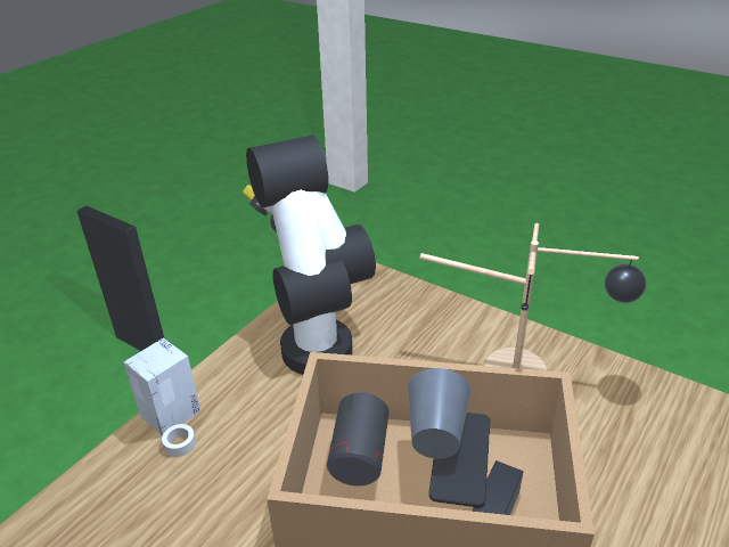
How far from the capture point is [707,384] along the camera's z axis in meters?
2.27

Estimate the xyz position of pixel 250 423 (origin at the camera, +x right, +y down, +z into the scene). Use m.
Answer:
(-0.180, 0.235, 1.068)

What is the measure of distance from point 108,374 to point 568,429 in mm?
1884

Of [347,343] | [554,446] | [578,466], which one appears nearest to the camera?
[578,466]

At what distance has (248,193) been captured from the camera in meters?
1.26

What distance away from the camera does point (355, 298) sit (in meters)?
1.32

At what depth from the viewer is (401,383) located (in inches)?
39.98

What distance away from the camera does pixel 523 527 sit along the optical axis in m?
0.78

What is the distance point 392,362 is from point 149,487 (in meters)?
0.39

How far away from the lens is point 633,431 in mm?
1039

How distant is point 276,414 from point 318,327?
0.504 ft

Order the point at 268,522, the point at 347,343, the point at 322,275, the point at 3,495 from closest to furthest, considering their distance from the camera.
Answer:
the point at 268,522 < the point at 322,275 < the point at 347,343 < the point at 3,495

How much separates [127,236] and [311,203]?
1.23 m

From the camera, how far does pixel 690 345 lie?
2.42m

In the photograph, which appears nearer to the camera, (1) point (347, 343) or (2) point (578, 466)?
(2) point (578, 466)

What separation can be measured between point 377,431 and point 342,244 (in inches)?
12.47

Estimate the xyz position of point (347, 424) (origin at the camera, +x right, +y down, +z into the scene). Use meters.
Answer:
(-0.023, 0.207, 0.931)

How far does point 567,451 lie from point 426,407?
0.19 meters

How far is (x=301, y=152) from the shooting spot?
1.03 m

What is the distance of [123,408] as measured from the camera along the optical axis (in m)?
2.24

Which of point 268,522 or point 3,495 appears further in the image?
point 3,495

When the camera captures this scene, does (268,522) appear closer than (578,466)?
No

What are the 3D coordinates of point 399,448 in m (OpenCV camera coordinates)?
(0.052, 0.262, 1.018)
